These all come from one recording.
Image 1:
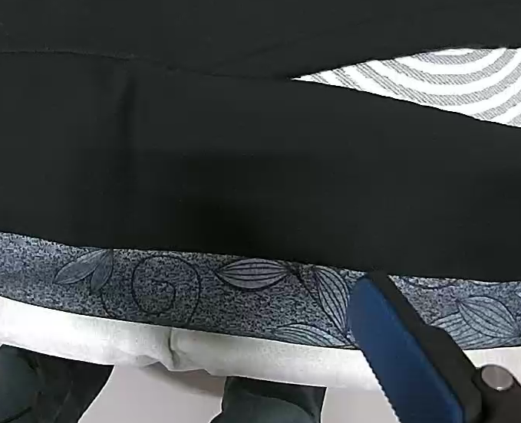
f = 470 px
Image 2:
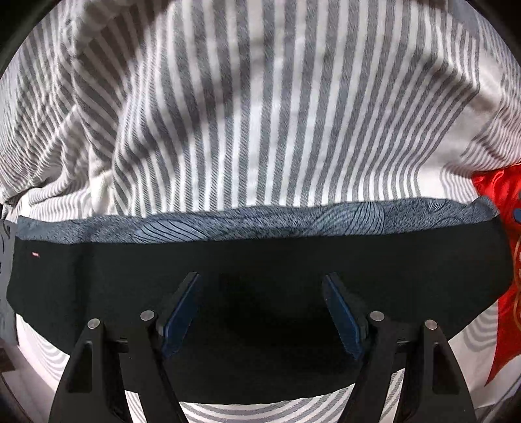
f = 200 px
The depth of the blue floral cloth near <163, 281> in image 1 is thirty-four centimetres.
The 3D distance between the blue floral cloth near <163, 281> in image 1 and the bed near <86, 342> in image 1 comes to nine centimetres.
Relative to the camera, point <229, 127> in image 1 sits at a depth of thirty-two centimetres.
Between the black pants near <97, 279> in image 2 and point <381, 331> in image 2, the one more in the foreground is point <381, 331> in image 2.
